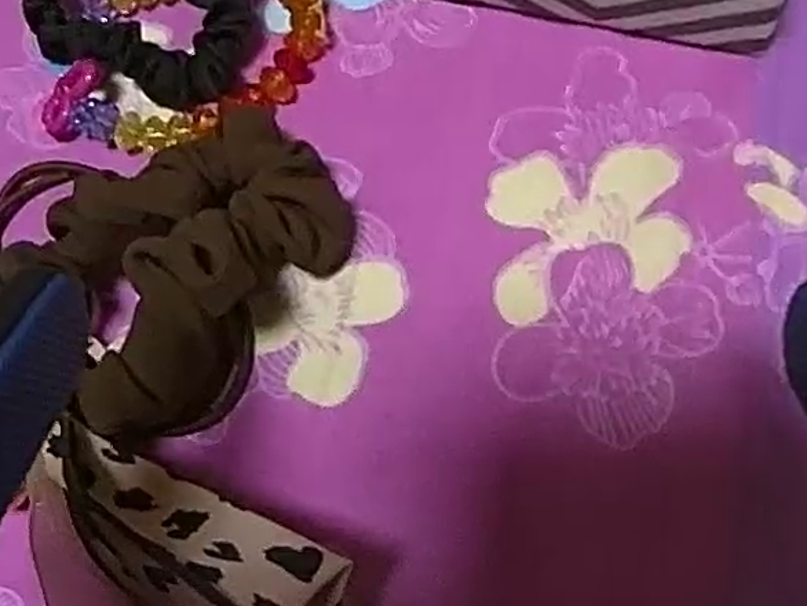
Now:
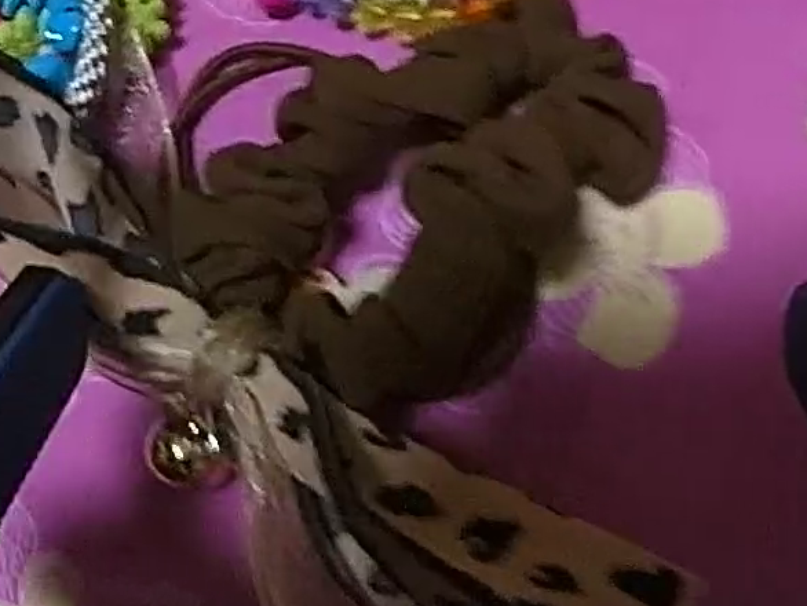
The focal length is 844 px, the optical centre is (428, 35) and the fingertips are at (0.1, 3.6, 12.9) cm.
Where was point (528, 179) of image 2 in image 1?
[209, 263]
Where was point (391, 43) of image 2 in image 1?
[141, 157]
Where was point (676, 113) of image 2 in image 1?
[367, 200]
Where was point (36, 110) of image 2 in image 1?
out of view
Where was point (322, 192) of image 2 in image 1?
[81, 276]
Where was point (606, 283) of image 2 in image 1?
[307, 339]
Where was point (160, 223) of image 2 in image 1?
out of view
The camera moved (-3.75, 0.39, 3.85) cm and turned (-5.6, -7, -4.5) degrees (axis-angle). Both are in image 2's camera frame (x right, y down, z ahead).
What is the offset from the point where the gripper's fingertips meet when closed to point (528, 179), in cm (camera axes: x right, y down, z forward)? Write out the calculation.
In image 1: (209, 263)
Lens distortion: small
With the camera's turn undone = (209, 263) rotated by (5.6, 7, 4.5) degrees = (306, 159)
Shift in x = 306 - 528 = -222 px
Pixels from centre = 306 - 428 = -122 px
Depth = (focal length * move right - pixels from centre * move ahead) / shift = (844 * (-3.75) - (-122) * 3.85) / (-222) = (-3165 - (-469.7)) / (-222) = -2695.3 / (-222) = 12.1 cm
Right of the camera = (x - centre x) * depth / focal length = (528 - 428) * 12.1 / 844 = 1.4 cm
Down from the camera = (y - centre y) * depth / focal length = (179 - 35) * 12.1 / 844 = 2.1 cm
Offset = (right, down, depth) - fingertips = (1.4, 2.1, 12.1) - (0.1, 3.6, 12.9) = (1.3, -1.5, -0.8) cm
Is that point where the fingertips would close? maybe
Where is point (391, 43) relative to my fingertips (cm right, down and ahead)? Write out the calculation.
In image 1: (141, 157)
Lens distortion: too large to triangulate
Estimated depth ~ 16.2 cm
Right of the camera = (x - centre x) * depth / focal length = (391 - 428) * 16.2 / 844 = -0.7 cm
Down from the camera = (y - centre y) * depth / focal length = (43 - 35) * 16.2 / 844 = 0.2 cm
Offset = (right, down, depth) - fingertips = (-0.7, 0.2, 16.2) - (0.1, 3.6, 12.9) = (-0.8, -3.4, 3.3) cm
Is that point where the fingertips would close? no
